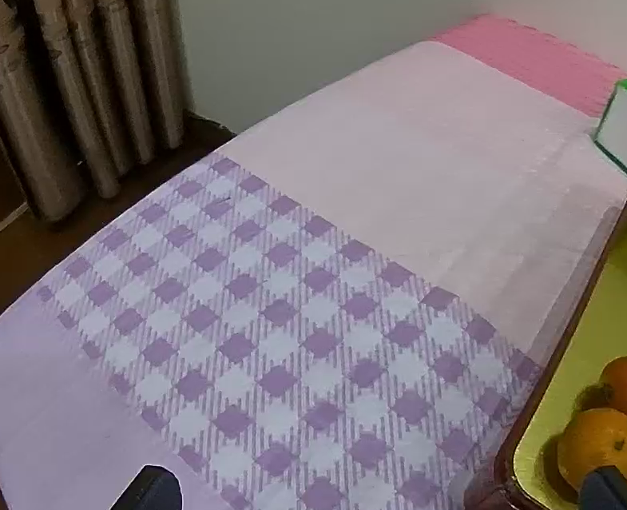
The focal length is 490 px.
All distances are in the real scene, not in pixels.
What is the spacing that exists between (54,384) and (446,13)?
22.74 inches

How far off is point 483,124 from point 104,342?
0.938ft

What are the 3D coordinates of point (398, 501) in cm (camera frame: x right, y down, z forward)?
(3.1, 9.4, 17.0)

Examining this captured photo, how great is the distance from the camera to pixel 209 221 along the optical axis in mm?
271

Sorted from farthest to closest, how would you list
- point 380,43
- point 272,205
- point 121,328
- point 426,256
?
point 380,43
point 272,205
point 426,256
point 121,328

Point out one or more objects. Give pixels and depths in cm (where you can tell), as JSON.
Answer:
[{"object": "purple checked cloth", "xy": [263, 347], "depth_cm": 21.9}, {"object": "tray", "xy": [574, 339]}]

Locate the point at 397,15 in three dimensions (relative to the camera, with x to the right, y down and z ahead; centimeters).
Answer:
(10.1, -32.8, 60.7)

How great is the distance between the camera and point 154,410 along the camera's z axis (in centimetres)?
20.0

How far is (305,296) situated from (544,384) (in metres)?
0.121

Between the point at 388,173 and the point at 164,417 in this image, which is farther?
the point at 388,173

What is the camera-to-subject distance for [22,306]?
239 mm

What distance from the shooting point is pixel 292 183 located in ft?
0.951

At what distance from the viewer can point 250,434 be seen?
192 mm

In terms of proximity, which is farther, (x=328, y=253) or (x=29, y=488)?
(x=328, y=253)

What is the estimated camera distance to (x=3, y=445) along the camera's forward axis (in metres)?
0.189

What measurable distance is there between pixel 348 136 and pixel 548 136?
0.150 m

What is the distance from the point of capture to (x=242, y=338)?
0.223m

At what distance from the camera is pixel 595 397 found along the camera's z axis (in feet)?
0.639
